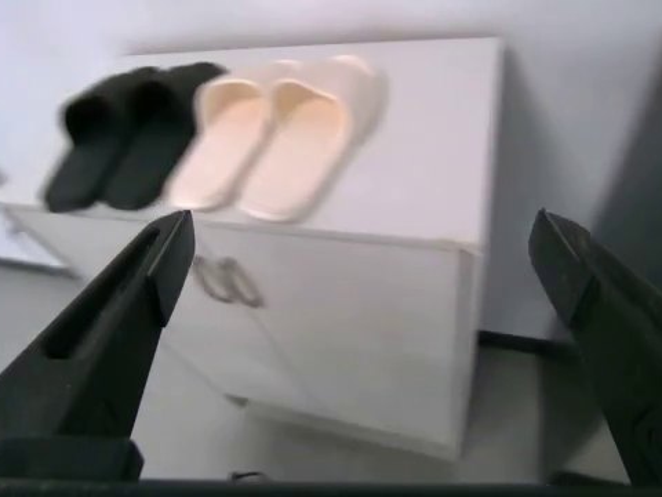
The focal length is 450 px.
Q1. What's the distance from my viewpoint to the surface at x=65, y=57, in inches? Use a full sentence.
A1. Seen from the camera, the surface at x=65, y=57 lies at a depth of 29.6 in.

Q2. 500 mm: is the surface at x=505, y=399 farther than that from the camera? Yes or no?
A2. yes

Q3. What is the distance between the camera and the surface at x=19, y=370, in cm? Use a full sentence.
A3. Looking through the camera, the surface at x=19, y=370 is about 7.2 cm away.

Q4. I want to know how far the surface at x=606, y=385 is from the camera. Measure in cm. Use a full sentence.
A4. From the lens, the surface at x=606, y=385 is about 9.2 cm away.

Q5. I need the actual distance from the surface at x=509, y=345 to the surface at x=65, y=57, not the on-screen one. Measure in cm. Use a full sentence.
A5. The segment joining the surface at x=509, y=345 and the surface at x=65, y=57 has a length of 107.2 cm.

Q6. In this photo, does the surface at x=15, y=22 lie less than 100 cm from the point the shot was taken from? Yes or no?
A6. yes

